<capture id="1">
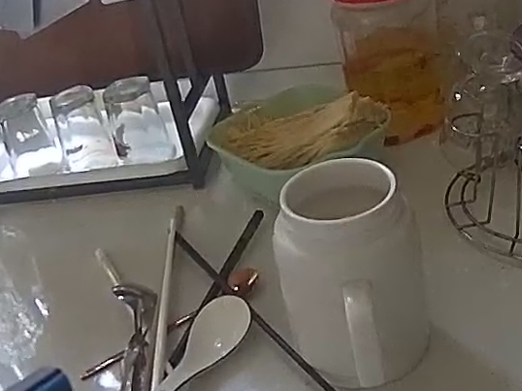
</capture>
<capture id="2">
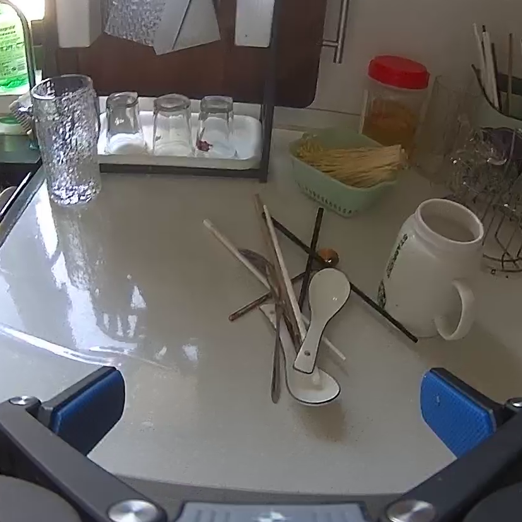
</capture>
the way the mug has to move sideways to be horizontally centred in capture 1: left.
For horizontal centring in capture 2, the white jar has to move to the left.
